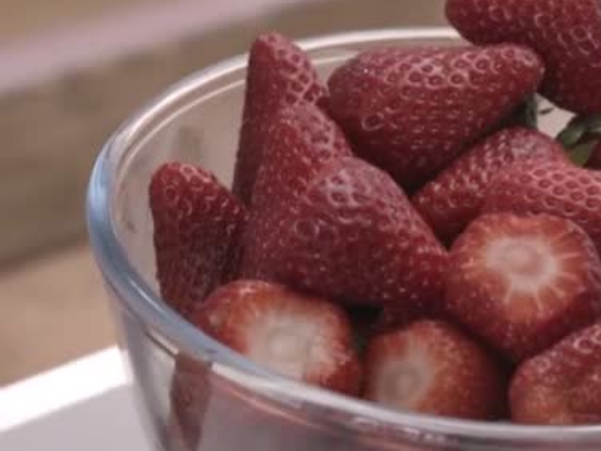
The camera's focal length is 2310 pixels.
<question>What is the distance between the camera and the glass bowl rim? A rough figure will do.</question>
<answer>0.48 metres</answer>
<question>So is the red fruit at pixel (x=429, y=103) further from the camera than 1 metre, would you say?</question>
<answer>No</answer>
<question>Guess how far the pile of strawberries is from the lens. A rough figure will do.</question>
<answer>0.56 metres</answer>
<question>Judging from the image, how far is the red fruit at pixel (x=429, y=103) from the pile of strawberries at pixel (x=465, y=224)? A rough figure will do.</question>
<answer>0.03 metres</answer>
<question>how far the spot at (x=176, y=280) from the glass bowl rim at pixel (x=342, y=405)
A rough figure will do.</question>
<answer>0.09 metres</answer>
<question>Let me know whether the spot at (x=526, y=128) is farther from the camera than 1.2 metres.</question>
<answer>No</answer>
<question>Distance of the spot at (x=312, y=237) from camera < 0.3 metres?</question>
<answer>No</answer>
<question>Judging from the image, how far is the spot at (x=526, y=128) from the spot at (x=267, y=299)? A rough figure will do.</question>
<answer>0.09 metres</answer>
